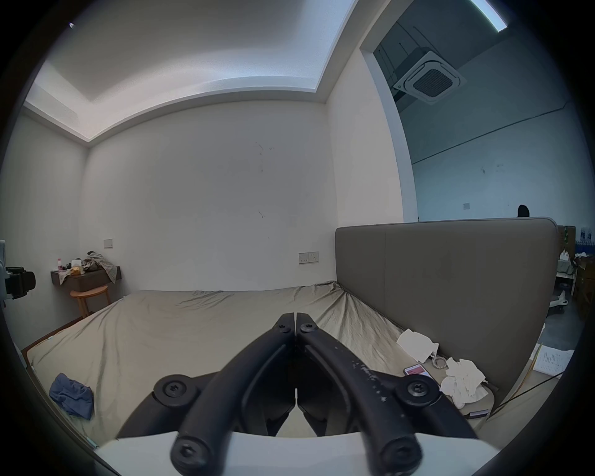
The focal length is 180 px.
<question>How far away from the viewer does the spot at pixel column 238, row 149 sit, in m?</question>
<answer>Roughly 1.407 m from the viewpoint.</answer>
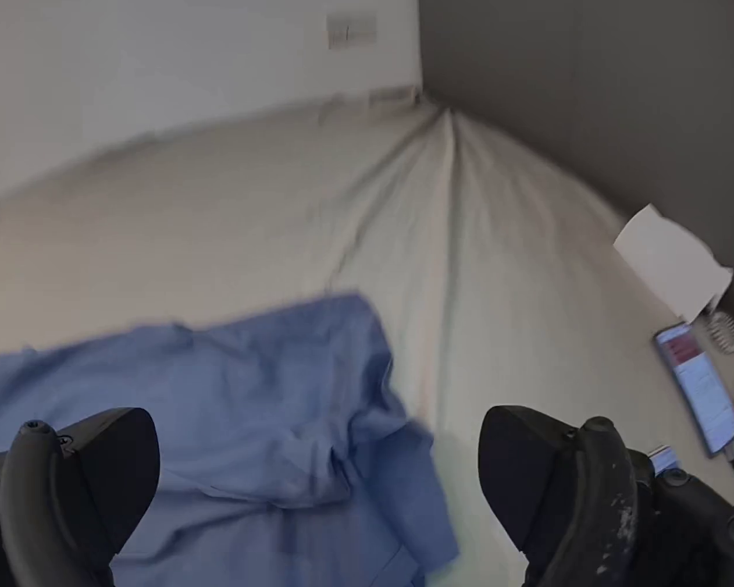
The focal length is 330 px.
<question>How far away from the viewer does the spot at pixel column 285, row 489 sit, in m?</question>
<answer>Roughly 0.211 m from the viewpoint.</answer>
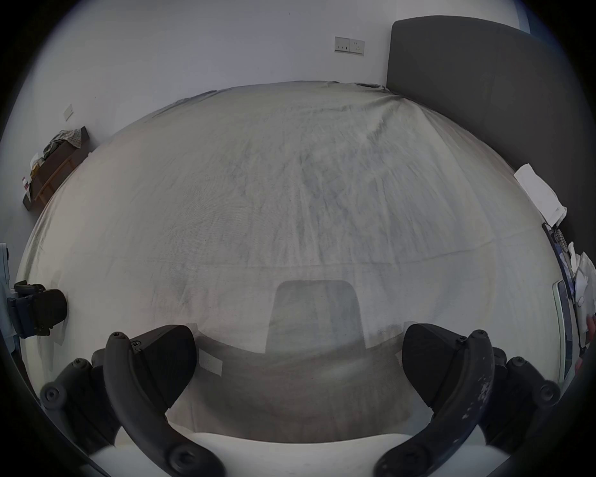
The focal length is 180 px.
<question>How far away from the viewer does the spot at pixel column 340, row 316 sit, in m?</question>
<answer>Roughly 0.083 m from the viewpoint.</answer>
